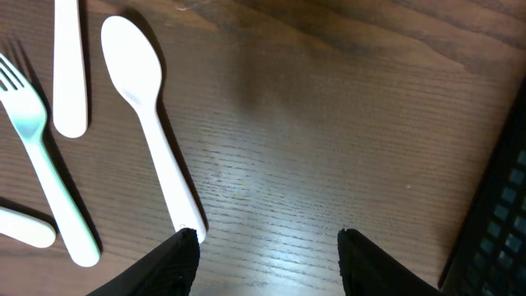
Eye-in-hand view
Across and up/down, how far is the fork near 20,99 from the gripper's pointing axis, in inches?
6 in to the left, 1 in up.
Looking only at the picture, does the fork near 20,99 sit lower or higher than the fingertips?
Higher.
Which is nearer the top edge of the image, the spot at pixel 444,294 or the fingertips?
The fingertips.
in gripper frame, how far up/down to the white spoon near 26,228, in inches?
3 in down.
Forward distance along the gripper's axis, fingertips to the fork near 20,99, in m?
0.10 m.
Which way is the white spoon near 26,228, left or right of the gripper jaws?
Left.
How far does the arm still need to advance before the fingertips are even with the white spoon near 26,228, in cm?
8 cm.
